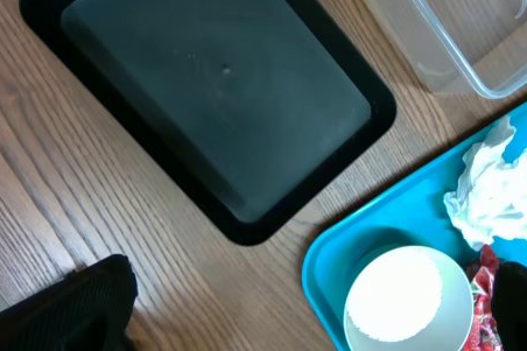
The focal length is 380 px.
Shift needed to aim at the black tray @ (195, 36), excluding any forward motion in centimeters?
Answer:
10.8 centimeters left, then 0.8 centimeters up.
Is the black tray @ (195, 36) beyond where the jaws end up after a 50 centimeters advance along their pointing direction?
Answer:
Nope.
